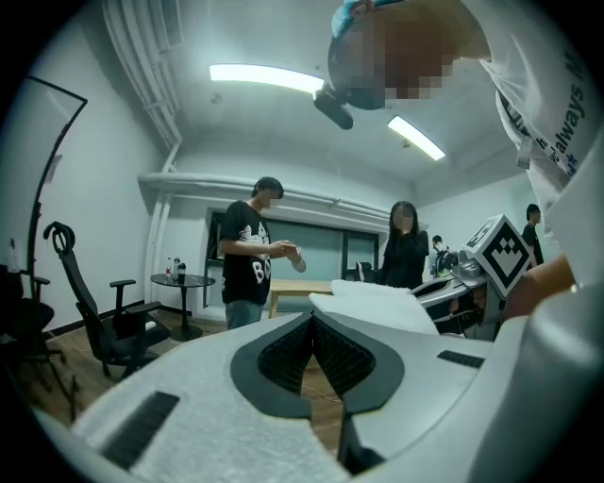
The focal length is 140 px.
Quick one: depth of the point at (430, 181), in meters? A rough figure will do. 2.6 metres.
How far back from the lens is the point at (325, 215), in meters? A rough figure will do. 2.5 metres.
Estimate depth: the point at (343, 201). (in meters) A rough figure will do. 2.0 metres.
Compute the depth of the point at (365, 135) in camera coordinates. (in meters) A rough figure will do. 2.1 metres.
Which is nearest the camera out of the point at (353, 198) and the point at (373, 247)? The point at (353, 198).
